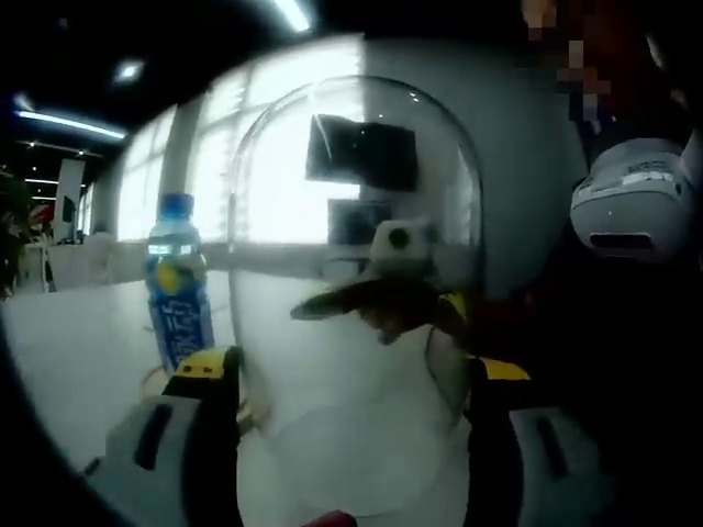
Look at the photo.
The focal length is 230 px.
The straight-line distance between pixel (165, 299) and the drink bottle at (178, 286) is 1.9 cm.
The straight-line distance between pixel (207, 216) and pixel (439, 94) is 209.9 cm.
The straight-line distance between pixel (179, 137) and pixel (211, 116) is 54.9 cm.
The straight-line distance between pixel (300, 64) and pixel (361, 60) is 58.8 cm.
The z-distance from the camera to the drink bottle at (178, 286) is 16.0 cm.
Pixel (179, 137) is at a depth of 183.7 cm.
